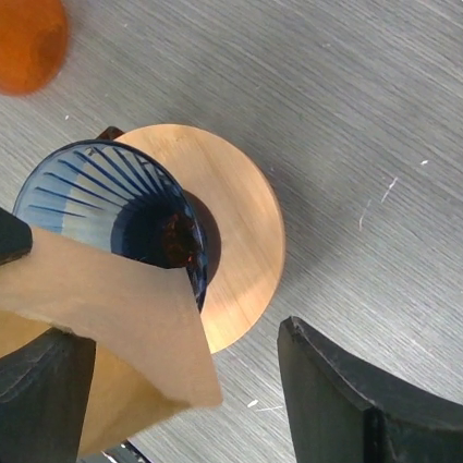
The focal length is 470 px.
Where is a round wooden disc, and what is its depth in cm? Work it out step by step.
Location: (215, 171)
Opposite edges: (177, 125), (261, 313)
Span in pixels = sqrt((261 - 177)^2 + (313 - 125)^2) = 206 px
Physical span: about 10.0 cm
Depth = focal length * physical span / span in pixels = 470 * 10.0 / 206 = 22.8 cm
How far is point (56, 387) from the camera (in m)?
0.11
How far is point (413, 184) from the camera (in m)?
0.28
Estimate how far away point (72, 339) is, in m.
0.12
